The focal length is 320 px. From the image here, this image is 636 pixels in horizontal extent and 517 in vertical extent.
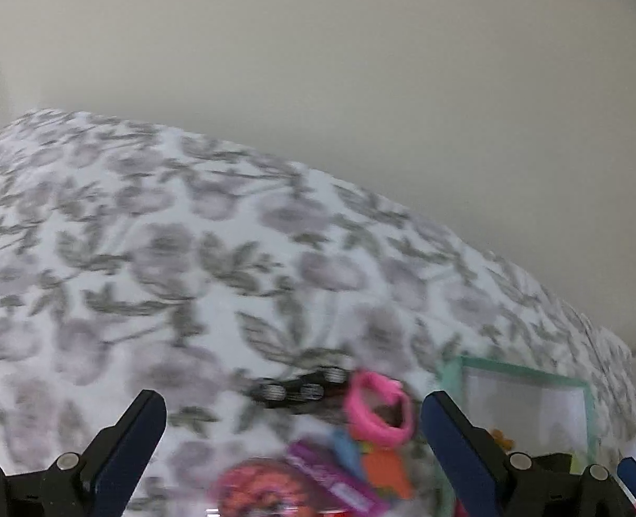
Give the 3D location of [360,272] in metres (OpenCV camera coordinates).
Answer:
(0.040, 0.013, 0.307)

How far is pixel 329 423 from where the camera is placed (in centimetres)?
21.2

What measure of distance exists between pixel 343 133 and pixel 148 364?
0.325m

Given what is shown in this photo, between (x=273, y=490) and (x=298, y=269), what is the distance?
0.613 feet

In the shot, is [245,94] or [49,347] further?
[245,94]

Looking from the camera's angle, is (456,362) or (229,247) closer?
(456,362)

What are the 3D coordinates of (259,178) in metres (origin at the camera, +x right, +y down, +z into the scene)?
(-0.065, -0.091, 0.354)

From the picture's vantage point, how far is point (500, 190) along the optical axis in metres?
0.352

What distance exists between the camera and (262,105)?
372 mm

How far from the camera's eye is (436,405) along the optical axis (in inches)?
3.80

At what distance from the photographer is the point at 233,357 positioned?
8.91 inches

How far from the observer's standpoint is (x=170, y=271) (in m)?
0.258

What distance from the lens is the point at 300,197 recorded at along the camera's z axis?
351 mm

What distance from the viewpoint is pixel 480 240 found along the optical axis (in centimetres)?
39.5

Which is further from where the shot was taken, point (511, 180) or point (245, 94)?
point (245, 94)

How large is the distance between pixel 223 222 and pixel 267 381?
0.161m

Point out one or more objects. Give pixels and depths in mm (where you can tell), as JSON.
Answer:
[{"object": "black toy car", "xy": [298, 387], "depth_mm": 196}, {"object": "round red-orange container", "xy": [262, 509], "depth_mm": 146}, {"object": "purple box", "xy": [338, 479], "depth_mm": 171}, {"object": "pink ring", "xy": [377, 408]}]

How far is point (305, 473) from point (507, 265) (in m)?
0.358
